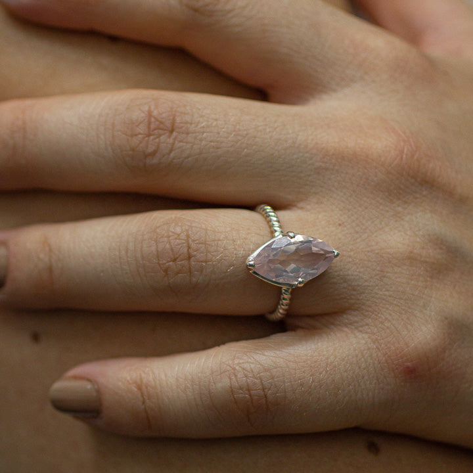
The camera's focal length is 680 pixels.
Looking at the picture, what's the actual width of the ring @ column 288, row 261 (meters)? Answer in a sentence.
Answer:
Side to side, the width of the ring @ column 288, row 261 is about 0.019 m.
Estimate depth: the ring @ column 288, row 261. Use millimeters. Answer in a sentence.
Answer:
Relative to the camera, the ring @ column 288, row 261 sits at a depth of 115 mm.
